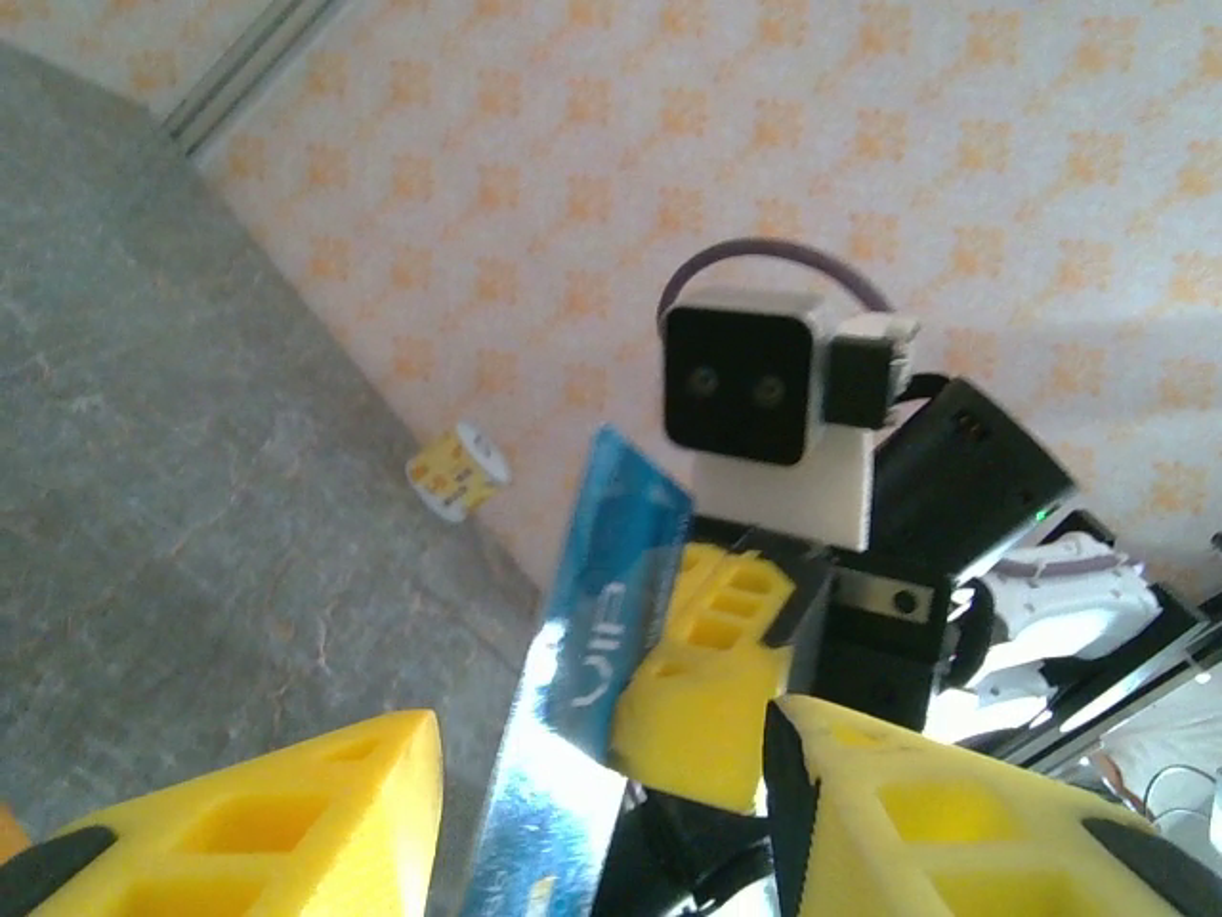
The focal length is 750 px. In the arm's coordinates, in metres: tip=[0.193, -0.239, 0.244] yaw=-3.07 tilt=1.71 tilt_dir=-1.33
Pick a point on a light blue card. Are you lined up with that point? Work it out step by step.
Light blue card: at (606, 593)
Spot straight below the gripper: below the image
Offset right in the image ≈ -0.003 m
Offset up in the image ≈ 0.038 m
Image right, in the arm's axes = (cos(yaw), sin(yaw)) = (cos(-3.07), sin(-3.07)) = (-0.997, -0.072)
Image up, in the arm's axes = (-sin(yaw), cos(yaw)) = (0.072, -0.997)
Move = offset right × image right + offset up × image up = -0.003 × (-0.997, -0.072) + 0.038 × (0.072, -0.997) = (0.006, -0.038) m
New position = tip + move = (0.193, -0.239) + (0.006, -0.038) = (0.199, -0.277) m
Length of the move = √(0.006² + (-0.038)²) = 0.038 m
Lined up (within 0.02 m)? 0.038 ≥ 0.02, so no
